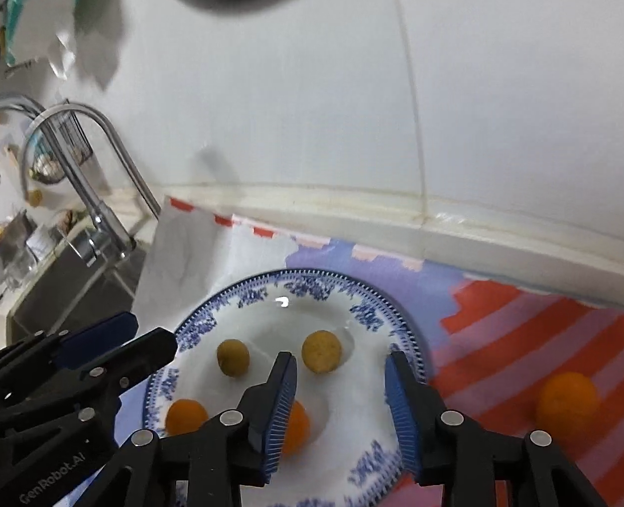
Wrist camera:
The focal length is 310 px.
1. I'd like the distance from the camera to point (429,279).
Options: 22.7 centimetres | 14.3 centimetres | 9.1 centimetres
22.7 centimetres
2. how far past point (420,401) is point (169,142), depth-wise
Options: 27.2 centimetres | 12.5 centimetres
27.2 centimetres
3. Is the camera more than 9.5 centimetres away from point (468,208)?
Options: Yes | No
Yes
